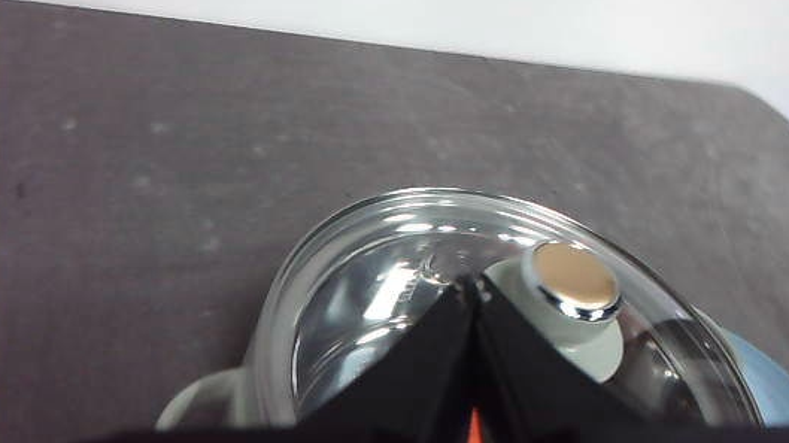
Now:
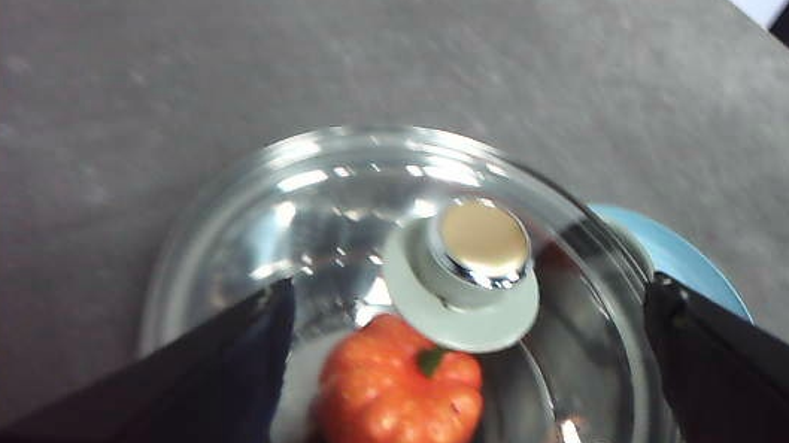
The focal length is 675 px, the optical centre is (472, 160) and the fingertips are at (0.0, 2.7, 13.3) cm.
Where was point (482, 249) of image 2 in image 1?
[571, 284]
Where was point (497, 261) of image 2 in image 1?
[585, 297]
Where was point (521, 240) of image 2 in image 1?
[610, 284]
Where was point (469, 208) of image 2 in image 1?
[562, 246]
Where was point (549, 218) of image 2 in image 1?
[639, 303]
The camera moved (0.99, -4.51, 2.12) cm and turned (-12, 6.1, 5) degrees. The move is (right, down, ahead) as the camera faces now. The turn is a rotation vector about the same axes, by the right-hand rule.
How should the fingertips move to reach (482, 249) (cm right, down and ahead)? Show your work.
Match in image 1: (571, 284)
Lens distortion: small
Without the rotation = (571, 284) rotated by (12, -6.1, -5) degrees = (501, 135)
Parallax in y = 135 − 249 = -114 px
Pixels from centre = 135 − 160 = -25 px
Depth = (focal length × move down − pixels from centre × move ahead) / parallax = (675 × (-4.51) − (-25) × 2.12) / (-114) = (-3044.25 − (-53)) / (-114) = -2991.25 / (-114) = 26.2 cm
Right of the camera = (x − centre x) × depth / focal length = (482 − 472) × 26.2 / 675 = 0.4 cm
Down from the camera = (y − centre y) × depth / focal length = (249 − 160) × 26.2 / 675 = 3.5 cm
From the fingertips = (right, down, depth) − fingertips = (0.4, 3.5, 26.2) − (0.0, 2.7, 13.3) = (0.4, 0.8, 12.9) cm
Between the fingers? no
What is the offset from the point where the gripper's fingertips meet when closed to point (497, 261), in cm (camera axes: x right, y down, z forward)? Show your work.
Match in image 1: (585, 297)
Lens distortion: small
Without the rotation = (585, 297) rotated by (12, -6.1, -5) degrees = (516, 146)
Parallax in y = 146 − 261 = -115 px
Pixels from centre = 146 − 160 = -14 px
Depth = (focal length × move down − pixels from centre × move ahead) / parallax = (675 × (-4.51) − (-14) × 2.12) / (-115) = (-3044.25 − (-29.68)) / (-115) = -3014.57 / (-115) = 26.2 cm
Right of the camera = (x − centre x) × depth / focal length = (497 − 472) × 26.2 / 675 = 1.0 cm
Down from the camera = (y − centre y) × depth / focal length = (261 − 160) × 26.2 / 675 = 3.9 cm
From the fingertips = (right, down, depth) − fingertips = (1.0, 3.9, 26.2) − (0.0, 2.7, 13.3) = (1.0, 1.2, 12.9) cm
Between the fingers? no
